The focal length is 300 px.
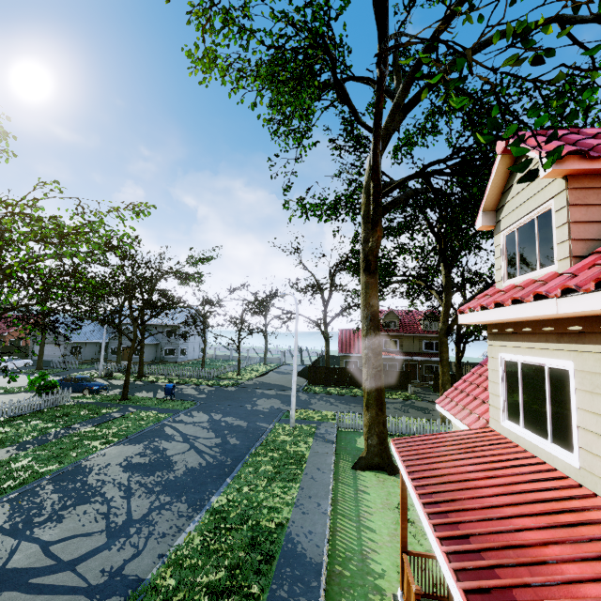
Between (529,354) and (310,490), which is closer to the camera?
(529,354)

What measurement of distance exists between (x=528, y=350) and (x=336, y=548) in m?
7.29

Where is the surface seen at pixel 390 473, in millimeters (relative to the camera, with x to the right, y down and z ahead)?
(3751, 7248, 12570)

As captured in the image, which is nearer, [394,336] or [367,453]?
[367,453]

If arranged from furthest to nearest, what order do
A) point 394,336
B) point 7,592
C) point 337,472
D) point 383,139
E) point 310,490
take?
1. point 394,336
2. point 383,139
3. point 337,472
4. point 310,490
5. point 7,592

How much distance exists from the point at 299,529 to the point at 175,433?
10789 mm

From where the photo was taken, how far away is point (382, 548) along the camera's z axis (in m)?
8.20

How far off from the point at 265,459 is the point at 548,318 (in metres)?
12.9

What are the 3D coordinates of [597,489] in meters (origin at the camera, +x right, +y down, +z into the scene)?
(3.63, 2.31, 3.67)

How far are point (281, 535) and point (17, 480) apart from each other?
10.4 meters

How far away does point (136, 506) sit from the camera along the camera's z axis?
998cm

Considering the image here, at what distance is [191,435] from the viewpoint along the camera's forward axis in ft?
55.4

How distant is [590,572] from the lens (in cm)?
267

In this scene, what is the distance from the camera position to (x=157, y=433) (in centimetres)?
1698

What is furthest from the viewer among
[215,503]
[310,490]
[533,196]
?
[310,490]

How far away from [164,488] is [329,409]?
581 inches

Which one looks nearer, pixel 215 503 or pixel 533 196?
pixel 533 196

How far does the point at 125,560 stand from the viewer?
769 cm

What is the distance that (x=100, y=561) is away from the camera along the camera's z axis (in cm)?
762

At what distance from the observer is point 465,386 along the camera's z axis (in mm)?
10516

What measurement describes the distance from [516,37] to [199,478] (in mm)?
15479

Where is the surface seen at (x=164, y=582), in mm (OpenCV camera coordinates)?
(-3143, 6537, 6961)

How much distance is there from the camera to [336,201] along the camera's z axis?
2392 cm
